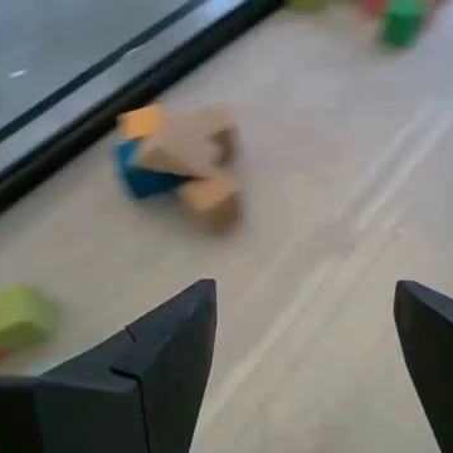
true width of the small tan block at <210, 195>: 3.5 cm
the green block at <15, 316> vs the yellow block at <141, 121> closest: the green block
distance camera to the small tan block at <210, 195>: 27.4 cm
